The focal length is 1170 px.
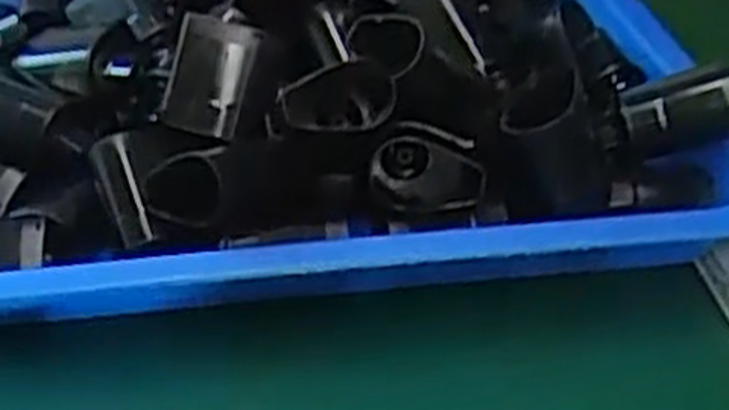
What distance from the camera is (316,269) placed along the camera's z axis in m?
0.370

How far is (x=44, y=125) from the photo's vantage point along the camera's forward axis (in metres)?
0.428

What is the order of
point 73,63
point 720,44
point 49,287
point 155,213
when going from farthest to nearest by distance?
1. point 720,44
2. point 73,63
3. point 155,213
4. point 49,287

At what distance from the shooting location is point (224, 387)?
1.205ft

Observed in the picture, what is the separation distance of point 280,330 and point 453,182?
87mm

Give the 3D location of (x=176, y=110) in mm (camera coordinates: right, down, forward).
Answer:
(-70, -35, 434)

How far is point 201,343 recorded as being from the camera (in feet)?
1.277

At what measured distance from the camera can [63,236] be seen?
1.330ft

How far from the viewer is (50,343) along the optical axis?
388 millimetres

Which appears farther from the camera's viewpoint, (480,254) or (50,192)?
(50,192)

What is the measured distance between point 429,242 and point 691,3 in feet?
2.818

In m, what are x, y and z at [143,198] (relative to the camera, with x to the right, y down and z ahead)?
(-0.076, -0.003, 0.396)

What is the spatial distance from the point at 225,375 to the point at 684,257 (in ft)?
0.552

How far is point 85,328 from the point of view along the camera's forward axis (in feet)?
1.287

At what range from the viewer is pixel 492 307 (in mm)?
399

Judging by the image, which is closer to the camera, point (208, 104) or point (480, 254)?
point (480, 254)

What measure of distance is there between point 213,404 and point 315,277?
5.2 centimetres

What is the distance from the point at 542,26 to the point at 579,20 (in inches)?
0.64

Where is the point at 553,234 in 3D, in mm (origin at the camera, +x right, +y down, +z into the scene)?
(60, 10, 382)

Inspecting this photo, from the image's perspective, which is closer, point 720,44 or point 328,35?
point 328,35

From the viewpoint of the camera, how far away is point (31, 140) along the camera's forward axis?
16.83 inches

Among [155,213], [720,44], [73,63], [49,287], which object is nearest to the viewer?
[49,287]

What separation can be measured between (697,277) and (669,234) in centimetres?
3.4
